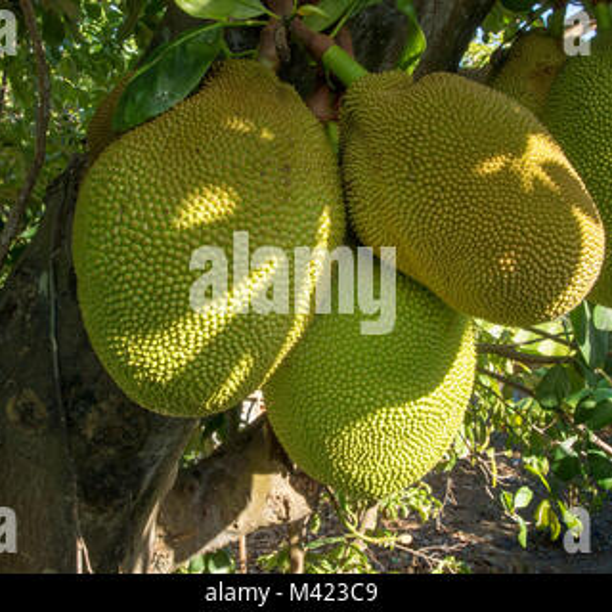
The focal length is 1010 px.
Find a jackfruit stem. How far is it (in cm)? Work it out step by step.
Pixel: (327, 54)
Edges: (291, 21), (360, 77)
Span in pixels = √((360 − 291)² + (77 − 21)²) = 89 px
Physical span ≈ 9.3 cm
Depth = focal length × physical span / span in pixels = 1010 × 9.3 / 89 = 105.5 cm
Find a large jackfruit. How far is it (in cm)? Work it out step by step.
Pixel: (196, 226)
Edges: (146, 406), (264, 69)
Span in pixels = √((264 − 146)² + (406 − 69)²) = 357 px
Physical span ≈ 34.5 cm
Depth = focal length × physical span / span in pixels = 1010 × 34.5 / 357 = 97.6 cm
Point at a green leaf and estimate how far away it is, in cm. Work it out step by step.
Pixel: (167, 77)
Edges: (113, 127), (218, 27)
Span in pixels = √((218 − 113)² + (127 − 27)²) = 145 px
Physical span ≈ 14.5 cm
Depth = focal length × physical span / span in pixels = 1010 × 14.5 / 145 = 101.0 cm
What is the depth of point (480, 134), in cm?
101.0
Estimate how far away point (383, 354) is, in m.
1.08
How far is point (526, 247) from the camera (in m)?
0.98
